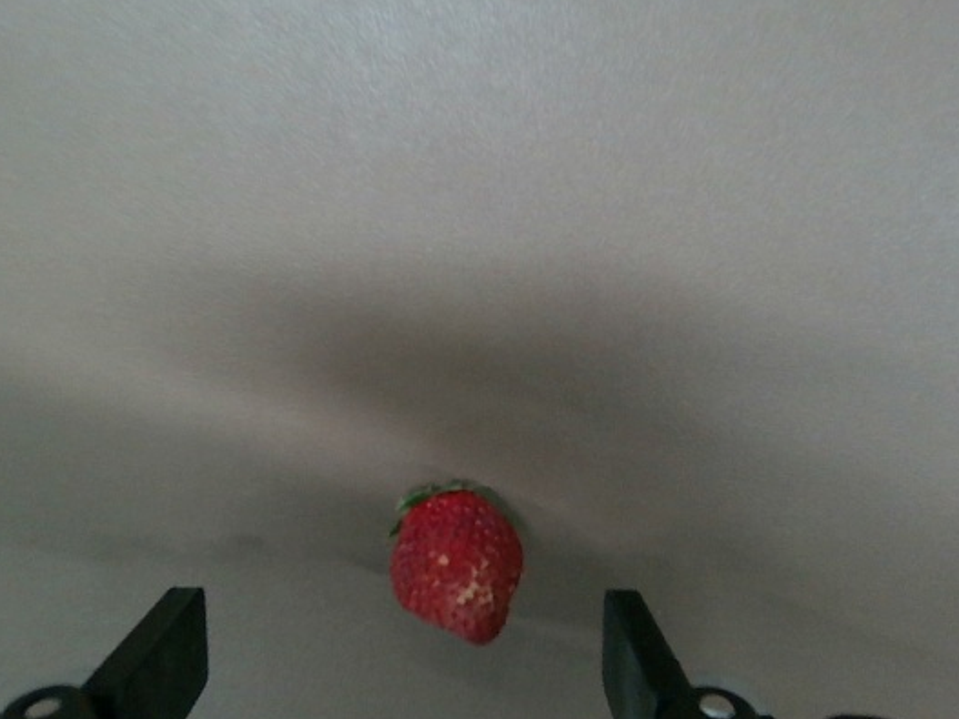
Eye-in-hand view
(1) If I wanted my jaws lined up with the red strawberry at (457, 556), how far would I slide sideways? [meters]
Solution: 0.012 m right
